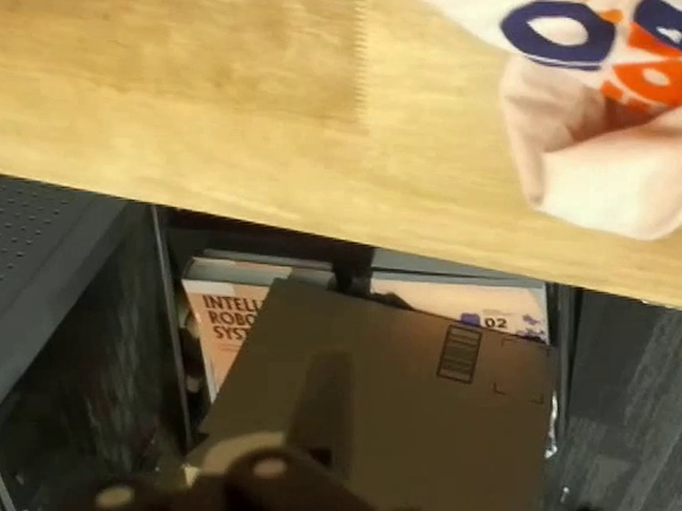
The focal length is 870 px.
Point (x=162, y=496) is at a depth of 11.4 cm.
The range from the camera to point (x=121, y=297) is 152.2 cm.
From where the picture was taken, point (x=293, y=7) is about 39.6 cm away.
